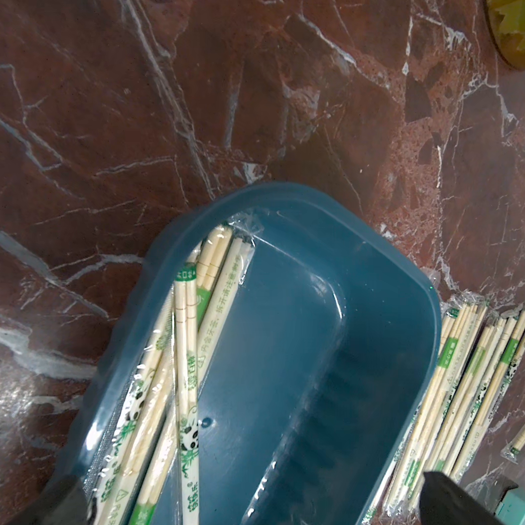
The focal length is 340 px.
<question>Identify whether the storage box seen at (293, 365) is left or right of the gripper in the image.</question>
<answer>Right</answer>
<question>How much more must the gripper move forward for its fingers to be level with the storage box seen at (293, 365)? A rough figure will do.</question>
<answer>0.11 metres</answer>
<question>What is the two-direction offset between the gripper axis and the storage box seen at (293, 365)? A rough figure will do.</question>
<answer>Right by 0.03 metres, then down by 0.05 metres</answer>
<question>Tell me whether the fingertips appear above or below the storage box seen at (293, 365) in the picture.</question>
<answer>Below</answer>
